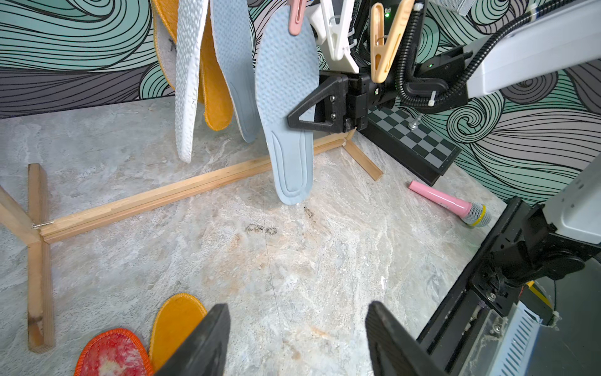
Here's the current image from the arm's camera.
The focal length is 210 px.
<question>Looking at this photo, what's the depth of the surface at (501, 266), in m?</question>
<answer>Roughly 0.416 m.</answer>
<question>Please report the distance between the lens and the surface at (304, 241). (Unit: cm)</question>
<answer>Roughly 38.3 cm.</answer>
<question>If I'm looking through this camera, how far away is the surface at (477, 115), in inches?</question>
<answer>Roughly 25.0 in.</answer>
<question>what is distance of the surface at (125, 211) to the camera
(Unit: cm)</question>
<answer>Roughly 32.8 cm.</answer>
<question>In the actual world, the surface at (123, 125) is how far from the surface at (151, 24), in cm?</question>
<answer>Roughly 22.2 cm.</answer>
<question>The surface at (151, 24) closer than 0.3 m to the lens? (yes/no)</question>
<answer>No.</answer>
